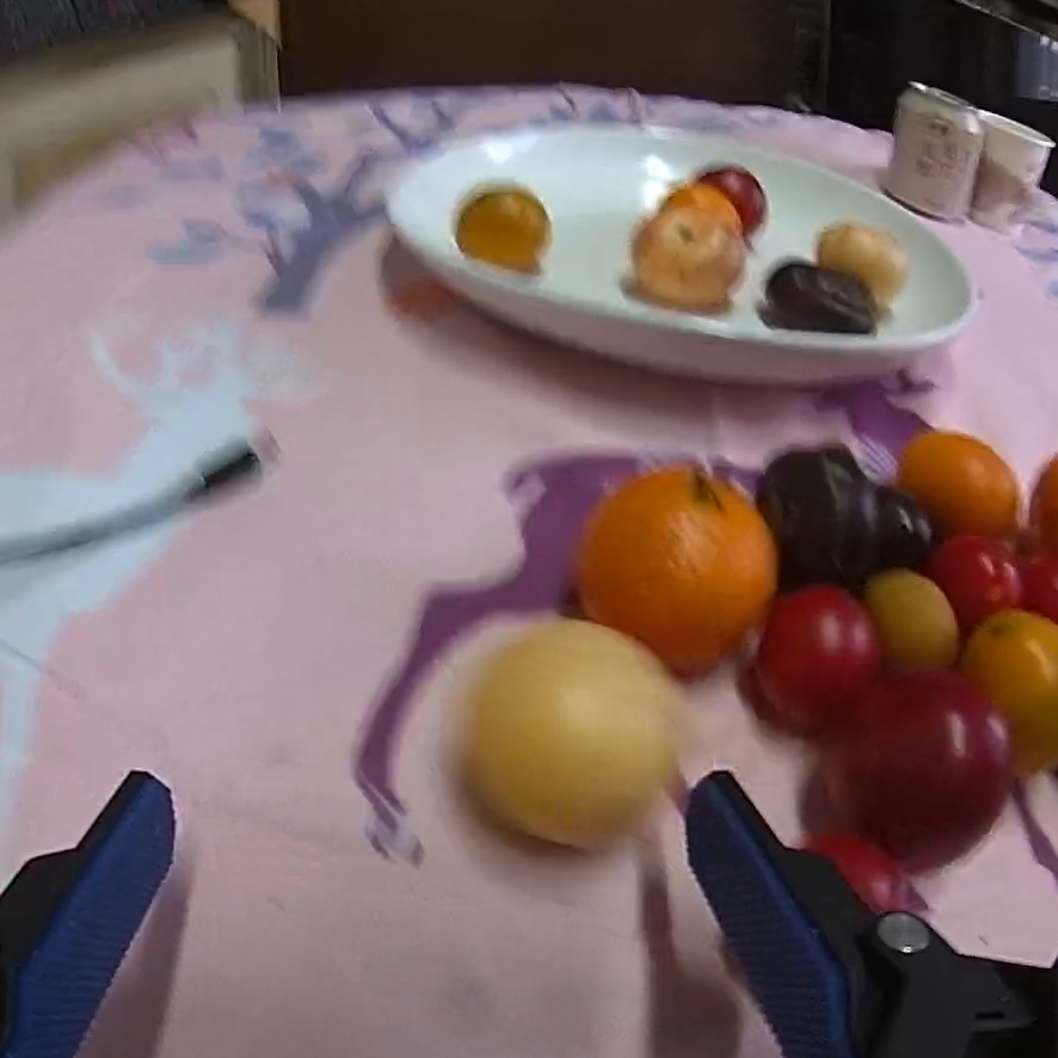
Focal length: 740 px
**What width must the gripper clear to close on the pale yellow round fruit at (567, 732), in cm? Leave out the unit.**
4.1

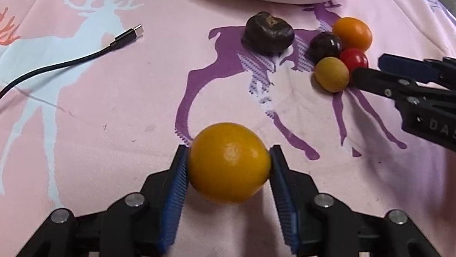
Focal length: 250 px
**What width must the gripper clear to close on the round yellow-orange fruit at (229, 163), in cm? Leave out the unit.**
3.7

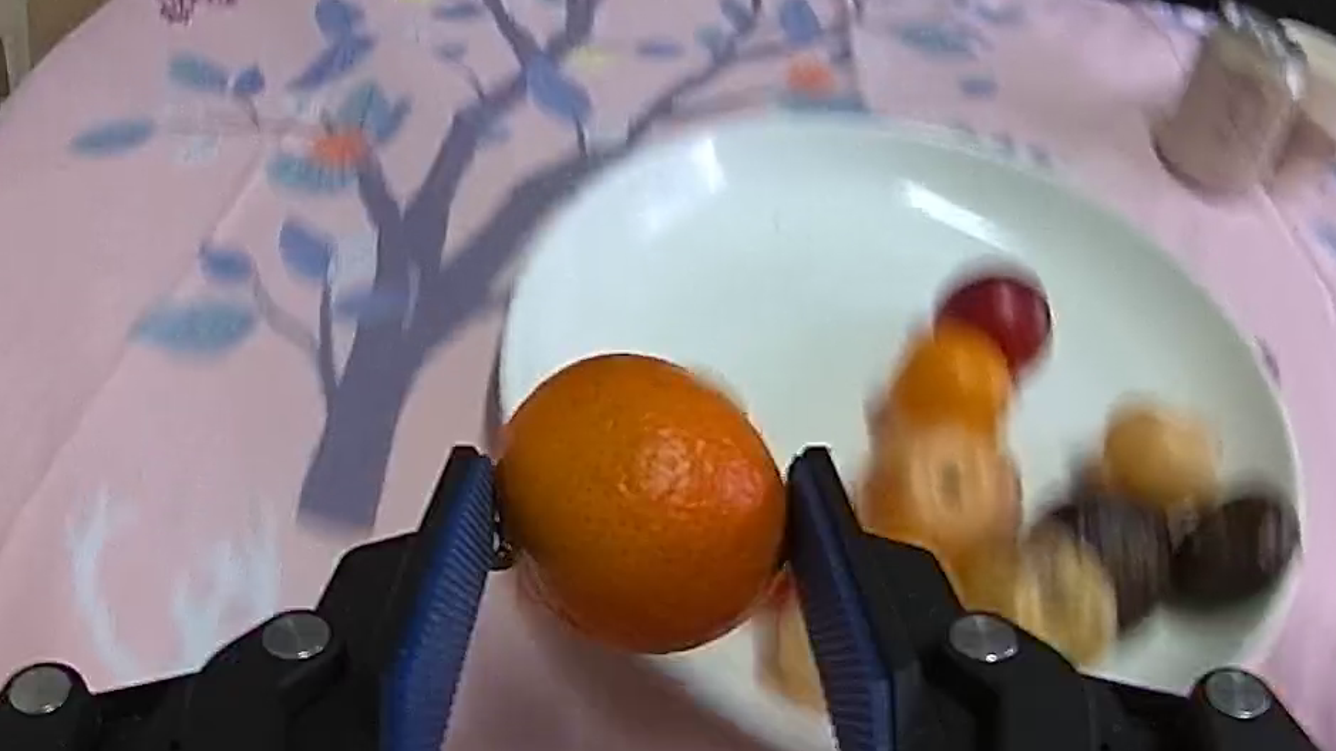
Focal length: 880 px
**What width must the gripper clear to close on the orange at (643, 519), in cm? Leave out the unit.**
3.6

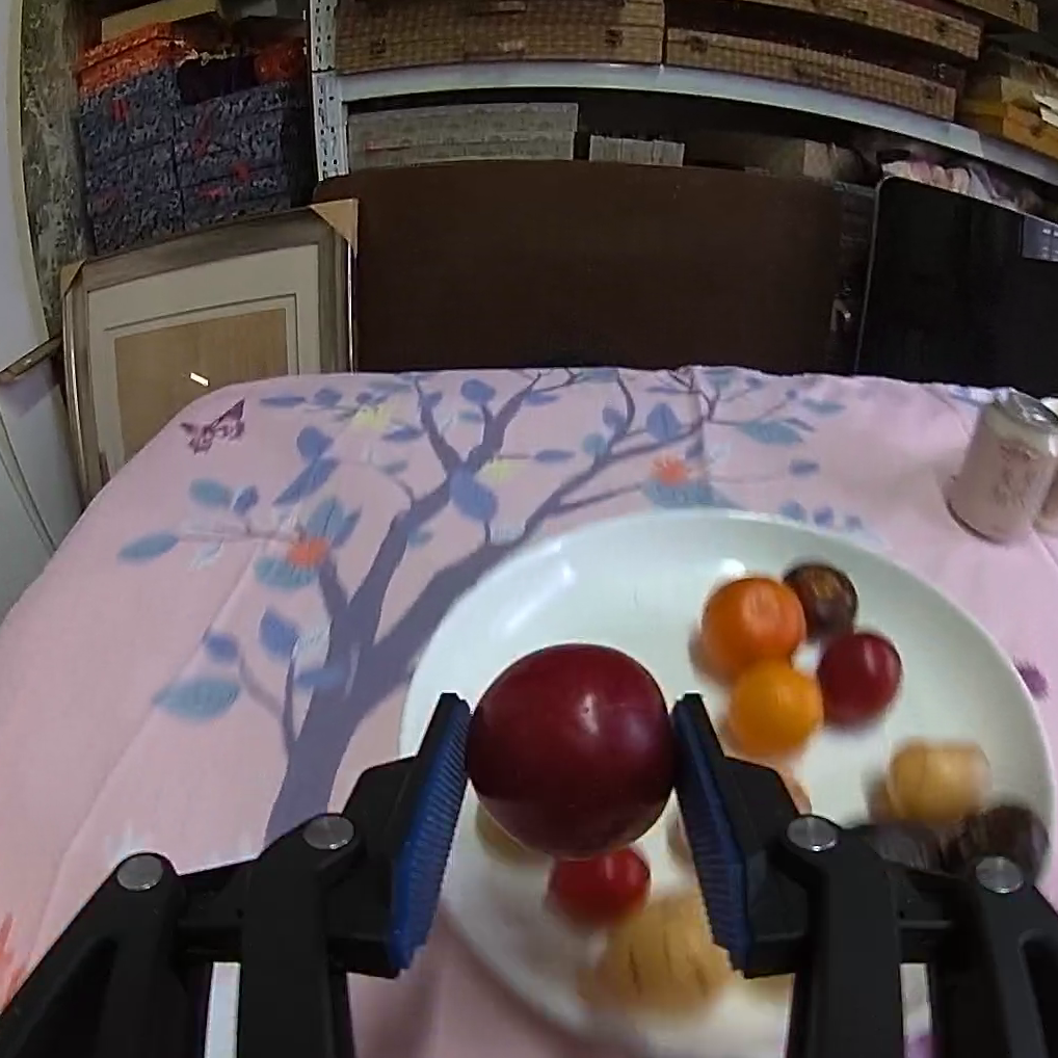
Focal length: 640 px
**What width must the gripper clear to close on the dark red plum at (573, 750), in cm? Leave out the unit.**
3.7

